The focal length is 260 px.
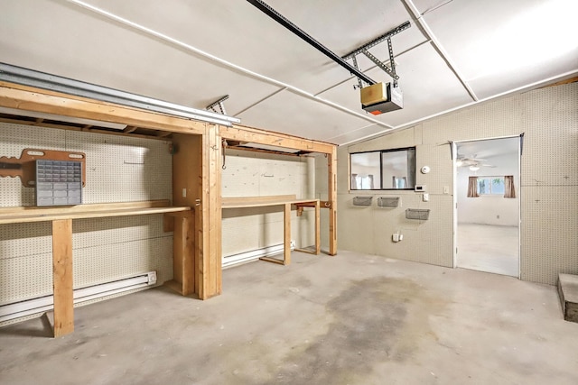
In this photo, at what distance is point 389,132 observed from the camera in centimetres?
472

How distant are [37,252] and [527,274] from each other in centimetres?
598

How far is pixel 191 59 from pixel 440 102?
324 centimetres

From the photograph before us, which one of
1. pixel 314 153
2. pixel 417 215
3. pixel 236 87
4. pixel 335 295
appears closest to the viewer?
pixel 236 87

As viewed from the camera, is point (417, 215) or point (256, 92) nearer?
point (256, 92)

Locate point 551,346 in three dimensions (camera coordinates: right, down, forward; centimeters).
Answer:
(211, 124, 207)

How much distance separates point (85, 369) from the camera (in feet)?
6.01

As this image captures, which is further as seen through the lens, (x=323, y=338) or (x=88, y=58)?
(x=323, y=338)

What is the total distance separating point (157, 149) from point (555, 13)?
4167 millimetres

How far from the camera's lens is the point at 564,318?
8.23 feet

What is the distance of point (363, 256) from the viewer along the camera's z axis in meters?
4.89

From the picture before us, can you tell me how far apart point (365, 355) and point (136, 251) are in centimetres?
285

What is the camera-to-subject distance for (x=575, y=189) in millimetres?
3281

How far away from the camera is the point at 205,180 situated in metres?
2.96

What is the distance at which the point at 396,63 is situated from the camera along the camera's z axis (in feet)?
8.05

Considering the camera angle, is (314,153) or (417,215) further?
(314,153)

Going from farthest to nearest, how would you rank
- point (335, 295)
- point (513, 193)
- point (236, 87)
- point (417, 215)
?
1. point (513, 193)
2. point (417, 215)
3. point (335, 295)
4. point (236, 87)

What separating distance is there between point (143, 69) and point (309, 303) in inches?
108

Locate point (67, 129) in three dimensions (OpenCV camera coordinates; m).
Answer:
(-2.40, -0.68, 2.77)

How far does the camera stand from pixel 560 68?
9.65 feet

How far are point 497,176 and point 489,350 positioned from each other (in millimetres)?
9370

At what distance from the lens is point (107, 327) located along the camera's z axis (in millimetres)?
2375

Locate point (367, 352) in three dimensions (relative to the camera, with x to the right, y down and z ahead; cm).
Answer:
(61, 125, 201)
